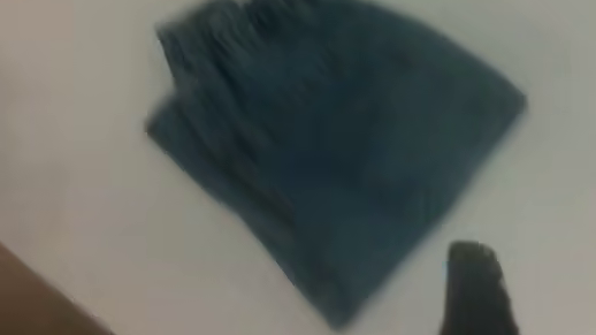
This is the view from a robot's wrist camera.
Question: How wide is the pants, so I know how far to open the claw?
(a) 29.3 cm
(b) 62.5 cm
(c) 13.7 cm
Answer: a

